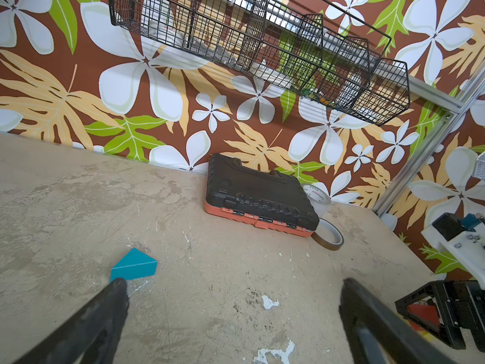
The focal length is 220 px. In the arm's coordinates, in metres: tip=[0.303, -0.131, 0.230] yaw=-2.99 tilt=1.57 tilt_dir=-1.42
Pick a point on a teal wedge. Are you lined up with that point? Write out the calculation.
Teal wedge: at (135, 265)
Going straight down, the gripper lands: below the image
Offset right in the image ~ -0.071 m
Offset up in the image ~ 0.148 m
Image right, in the arm's axes = (cos(yaw), sin(yaw)) = (cos(-2.99), sin(-2.99)) = (-0.989, -0.151)
Image up, in the arm's axes = (-sin(yaw), cos(yaw)) = (0.151, -0.989)
Move = offset right * image right + offset up * image up = -0.071 * (-0.989, -0.151) + 0.148 * (0.151, -0.989) = (0.093, -0.136) m
Goal = tip + move = (0.303, -0.131) + (0.093, -0.136) = (0.396, -0.267) m
Distance to move = sqrt(0.093**2 + (-0.136)**2) = 0.165 m
Lined up (within 0.02 m)? 0.165 >= 0.02, so no
